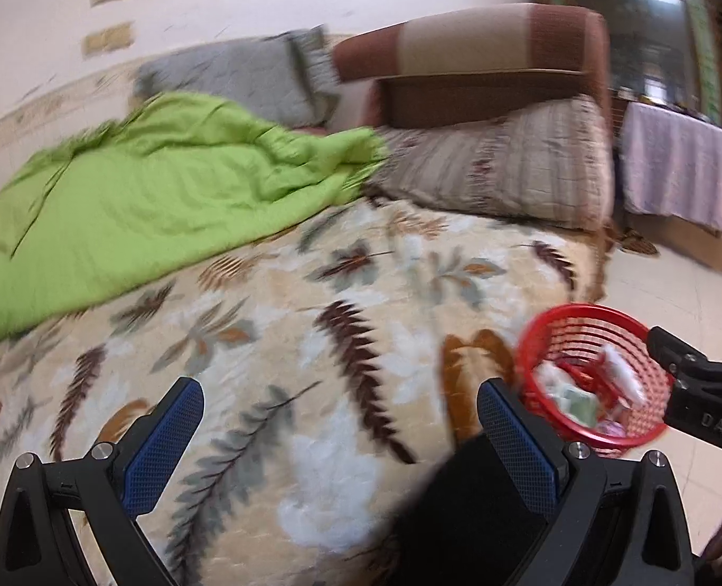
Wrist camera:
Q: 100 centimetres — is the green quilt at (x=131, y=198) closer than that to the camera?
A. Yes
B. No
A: A.
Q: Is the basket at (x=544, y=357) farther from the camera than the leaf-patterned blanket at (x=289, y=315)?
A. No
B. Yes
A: A.
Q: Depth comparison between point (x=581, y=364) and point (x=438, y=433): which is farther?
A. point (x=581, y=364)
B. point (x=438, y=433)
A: A.
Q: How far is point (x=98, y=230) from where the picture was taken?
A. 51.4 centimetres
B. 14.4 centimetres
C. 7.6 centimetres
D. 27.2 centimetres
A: A.
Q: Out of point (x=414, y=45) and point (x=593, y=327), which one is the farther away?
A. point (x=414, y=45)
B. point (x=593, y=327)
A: A.
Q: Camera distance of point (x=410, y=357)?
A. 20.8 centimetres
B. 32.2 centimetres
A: B.
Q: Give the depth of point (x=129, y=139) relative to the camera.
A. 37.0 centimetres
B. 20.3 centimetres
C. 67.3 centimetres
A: C.
